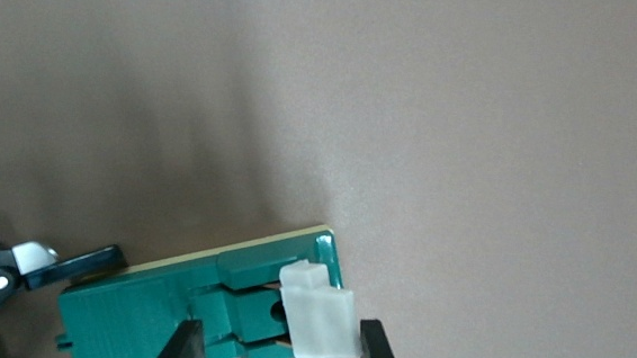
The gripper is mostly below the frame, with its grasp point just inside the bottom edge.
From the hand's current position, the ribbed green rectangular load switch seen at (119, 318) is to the left.
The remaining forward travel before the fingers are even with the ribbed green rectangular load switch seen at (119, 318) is 2 centimetres.
